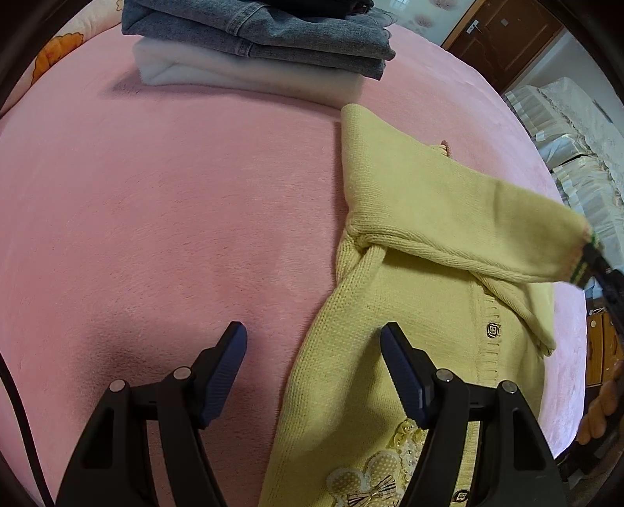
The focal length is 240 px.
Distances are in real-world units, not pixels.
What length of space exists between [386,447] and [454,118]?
39.3cm

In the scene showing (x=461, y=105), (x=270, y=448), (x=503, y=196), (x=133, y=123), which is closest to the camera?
(x=270, y=448)

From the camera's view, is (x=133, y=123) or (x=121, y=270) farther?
(x=133, y=123)

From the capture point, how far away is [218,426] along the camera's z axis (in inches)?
3.14

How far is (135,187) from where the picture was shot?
0.108m

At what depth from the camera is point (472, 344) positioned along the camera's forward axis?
12.3 centimetres

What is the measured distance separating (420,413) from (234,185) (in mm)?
135

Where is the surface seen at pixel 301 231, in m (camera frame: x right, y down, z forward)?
(-0.005, -0.012, 0.125)

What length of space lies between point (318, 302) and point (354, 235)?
39 millimetres

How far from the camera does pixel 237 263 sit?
11.0 centimetres

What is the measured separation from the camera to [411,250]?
122 millimetres

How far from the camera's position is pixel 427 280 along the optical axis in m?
0.133

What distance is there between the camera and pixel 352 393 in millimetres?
99

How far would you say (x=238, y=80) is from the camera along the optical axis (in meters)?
0.168

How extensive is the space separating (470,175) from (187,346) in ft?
0.793

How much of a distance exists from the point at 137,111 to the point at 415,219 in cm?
22.0

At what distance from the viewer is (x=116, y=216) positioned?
9.9 cm

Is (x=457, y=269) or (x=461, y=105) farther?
(x=461, y=105)

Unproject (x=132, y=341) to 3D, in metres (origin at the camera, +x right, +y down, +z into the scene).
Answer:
(-0.082, 0.039, 0.082)

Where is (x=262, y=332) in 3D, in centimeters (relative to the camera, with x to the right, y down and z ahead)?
(-2.2, 3.5, 10.1)

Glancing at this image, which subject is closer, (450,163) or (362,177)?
(362,177)

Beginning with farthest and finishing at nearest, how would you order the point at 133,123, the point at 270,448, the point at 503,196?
the point at 503,196
the point at 133,123
the point at 270,448

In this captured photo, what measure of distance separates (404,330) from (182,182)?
0.145m
